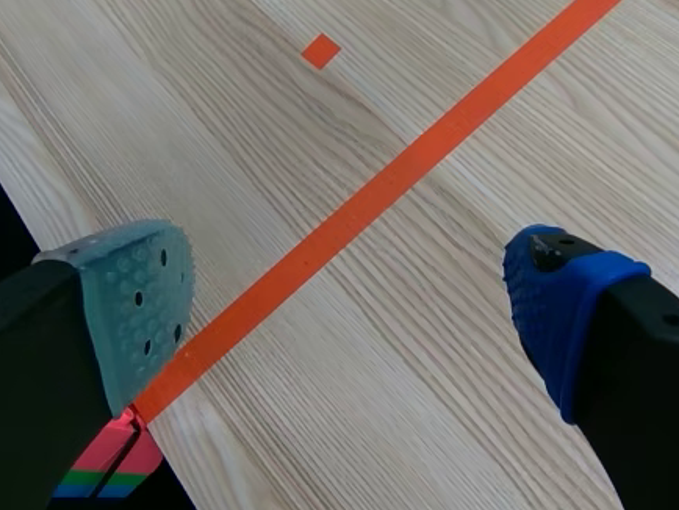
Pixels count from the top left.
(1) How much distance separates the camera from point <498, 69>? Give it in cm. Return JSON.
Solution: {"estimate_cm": 33.7}
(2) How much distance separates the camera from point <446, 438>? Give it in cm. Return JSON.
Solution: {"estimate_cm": 28.3}
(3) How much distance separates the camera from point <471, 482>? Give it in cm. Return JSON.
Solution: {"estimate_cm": 27.3}
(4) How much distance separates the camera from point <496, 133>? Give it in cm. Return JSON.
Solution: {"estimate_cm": 32.5}
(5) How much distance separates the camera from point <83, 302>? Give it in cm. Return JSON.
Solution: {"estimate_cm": 10.5}
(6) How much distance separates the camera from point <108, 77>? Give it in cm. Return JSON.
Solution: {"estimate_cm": 42.9}
